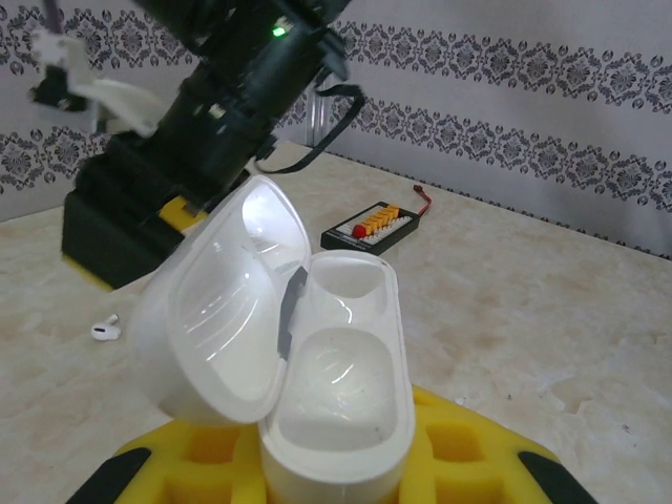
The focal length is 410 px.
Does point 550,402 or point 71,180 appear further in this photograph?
point 71,180

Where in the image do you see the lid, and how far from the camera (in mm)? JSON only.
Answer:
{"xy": [215, 316], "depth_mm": 58}

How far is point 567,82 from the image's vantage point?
2.058ft

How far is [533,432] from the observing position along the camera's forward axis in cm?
30.8

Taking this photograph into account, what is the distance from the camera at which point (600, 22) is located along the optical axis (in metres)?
0.577

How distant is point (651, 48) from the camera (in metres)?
0.556

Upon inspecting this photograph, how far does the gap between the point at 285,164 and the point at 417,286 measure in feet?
1.357

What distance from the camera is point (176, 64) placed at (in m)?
0.631

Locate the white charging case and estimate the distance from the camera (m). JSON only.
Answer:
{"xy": [341, 390], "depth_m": 0.062}

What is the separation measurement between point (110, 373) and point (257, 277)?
1.039ft

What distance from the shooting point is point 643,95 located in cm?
57.9

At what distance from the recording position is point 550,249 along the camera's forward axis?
1.839ft

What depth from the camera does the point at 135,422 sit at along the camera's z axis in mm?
291

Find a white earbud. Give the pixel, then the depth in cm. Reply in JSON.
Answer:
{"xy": [106, 332], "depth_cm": 36.1}

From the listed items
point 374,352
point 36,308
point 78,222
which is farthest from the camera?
point 36,308

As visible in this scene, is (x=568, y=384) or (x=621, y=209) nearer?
(x=568, y=384)

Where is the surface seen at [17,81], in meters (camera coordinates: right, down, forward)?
(-0.366, -0.204, 0.480)

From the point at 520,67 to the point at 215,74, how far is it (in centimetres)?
60.3

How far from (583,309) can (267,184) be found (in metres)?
0.470

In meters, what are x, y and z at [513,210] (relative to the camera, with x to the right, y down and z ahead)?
(0.337, -0.082, 0.749)
